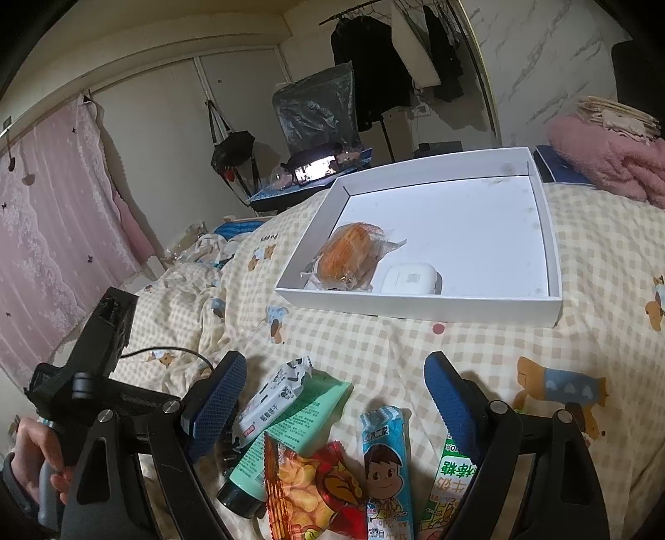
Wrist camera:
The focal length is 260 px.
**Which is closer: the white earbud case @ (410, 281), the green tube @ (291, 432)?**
the green tube

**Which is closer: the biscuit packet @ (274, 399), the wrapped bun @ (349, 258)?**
the biscuit packet

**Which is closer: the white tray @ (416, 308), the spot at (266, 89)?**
the white tray @ (416, 308)

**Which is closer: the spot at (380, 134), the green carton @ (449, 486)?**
the green carton @ (449, 486)

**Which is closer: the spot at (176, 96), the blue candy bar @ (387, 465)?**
the blue candy bar @ (387, 465)

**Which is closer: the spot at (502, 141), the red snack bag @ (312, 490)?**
the red snack bag @ (312, 490)

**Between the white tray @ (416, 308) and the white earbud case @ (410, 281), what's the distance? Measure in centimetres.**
2.5 centimetres

